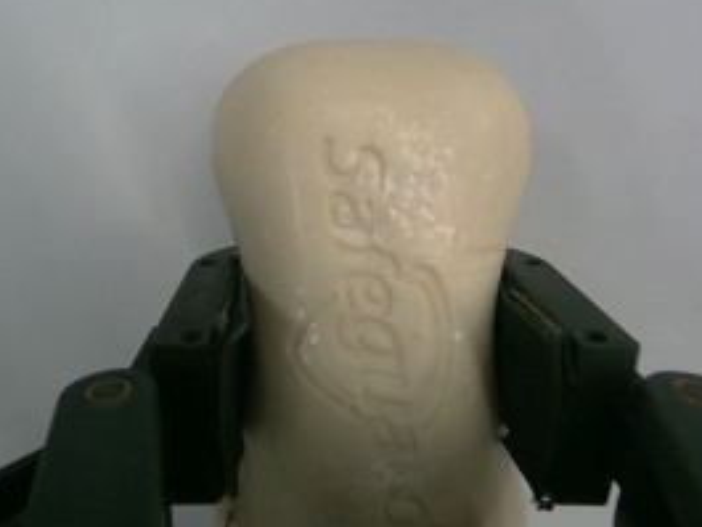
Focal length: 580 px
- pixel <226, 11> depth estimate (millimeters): 140
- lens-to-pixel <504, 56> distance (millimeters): 149
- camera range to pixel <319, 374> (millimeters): 76
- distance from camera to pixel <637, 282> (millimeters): 152
